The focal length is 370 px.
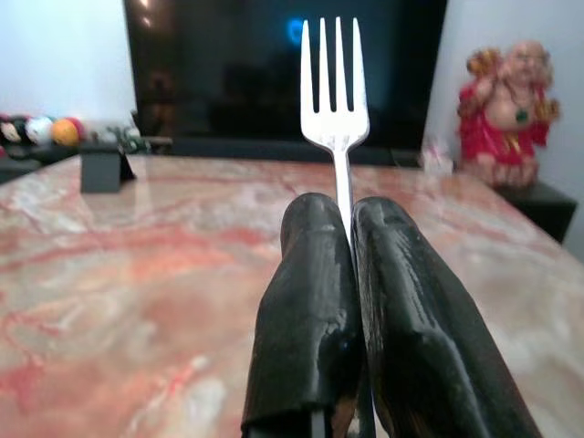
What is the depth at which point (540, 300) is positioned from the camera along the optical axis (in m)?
0.342

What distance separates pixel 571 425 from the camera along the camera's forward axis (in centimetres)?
22.3

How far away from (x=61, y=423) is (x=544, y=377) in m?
0.322

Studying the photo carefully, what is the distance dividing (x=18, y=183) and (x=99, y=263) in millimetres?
358

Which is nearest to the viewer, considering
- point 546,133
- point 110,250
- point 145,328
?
point 145,328

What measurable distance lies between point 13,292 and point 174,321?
16.5 centimetres

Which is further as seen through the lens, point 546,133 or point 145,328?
point 546,133

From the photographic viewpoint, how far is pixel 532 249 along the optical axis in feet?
1.431

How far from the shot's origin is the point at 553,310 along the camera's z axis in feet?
1.074

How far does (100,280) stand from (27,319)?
0.067 m

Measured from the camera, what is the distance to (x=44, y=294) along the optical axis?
1.100ft

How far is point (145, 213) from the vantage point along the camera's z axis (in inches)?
20.06

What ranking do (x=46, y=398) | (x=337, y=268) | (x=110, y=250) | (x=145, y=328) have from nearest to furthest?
(x=337, y=268)
(x=46, y=398)
(x=145, y=328)
(x=110, y=250)

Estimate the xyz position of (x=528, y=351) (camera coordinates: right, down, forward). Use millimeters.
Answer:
(186, 108, 280)

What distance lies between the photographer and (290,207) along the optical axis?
0.327 feet

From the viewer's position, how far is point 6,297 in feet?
1.079

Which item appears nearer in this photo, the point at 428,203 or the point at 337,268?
the point at 337,268

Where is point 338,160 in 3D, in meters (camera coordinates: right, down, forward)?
(0.015, -0.016, 0.114)

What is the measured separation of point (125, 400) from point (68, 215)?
35.0cm

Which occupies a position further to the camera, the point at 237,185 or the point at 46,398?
the point at 237,185

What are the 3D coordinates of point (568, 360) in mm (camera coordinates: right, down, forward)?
(211, 112, 272)

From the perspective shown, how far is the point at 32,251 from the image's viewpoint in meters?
0.408

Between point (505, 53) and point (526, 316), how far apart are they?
1149 millimetres
